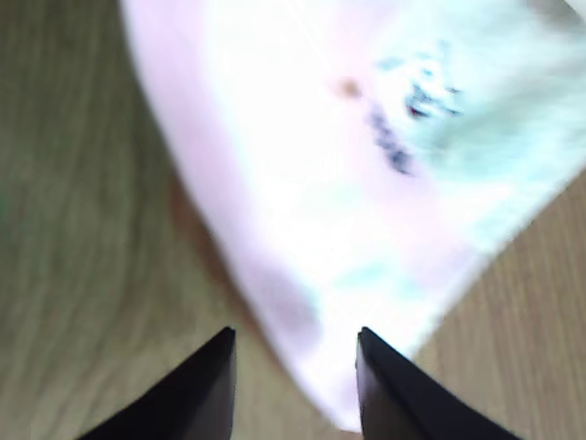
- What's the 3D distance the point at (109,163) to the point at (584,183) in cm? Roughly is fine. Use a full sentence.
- The direct distance between the point at (109,163) and the point at (584,183) works out to 15 cm.
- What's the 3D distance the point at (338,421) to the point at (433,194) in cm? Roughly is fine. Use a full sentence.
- The direct distance between the point at (338,421) and the point at (433,194) works out to 7 cm.
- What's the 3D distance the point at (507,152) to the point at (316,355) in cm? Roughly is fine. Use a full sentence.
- The direct distance between the point at (507,152) and the point at (316,355) works out to 9 cm.
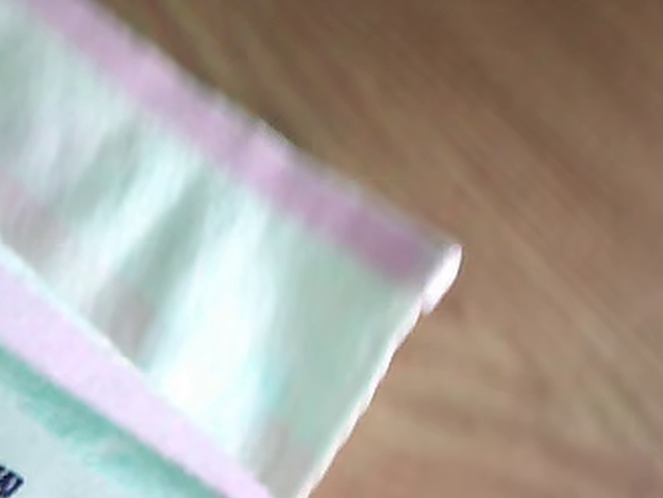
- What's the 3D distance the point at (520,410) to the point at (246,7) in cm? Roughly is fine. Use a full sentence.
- The direct distance between the point at (520,410) and the point at (246,7) works out to 12 cm.
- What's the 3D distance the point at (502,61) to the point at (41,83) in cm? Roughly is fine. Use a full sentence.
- The direct distance between the point at (502,61) and the point at (41,83) works out to 11 cm.
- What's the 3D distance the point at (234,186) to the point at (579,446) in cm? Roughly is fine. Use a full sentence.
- The direct distance between the point at (234,186) and the point at (579,446) works out to 10 cm.
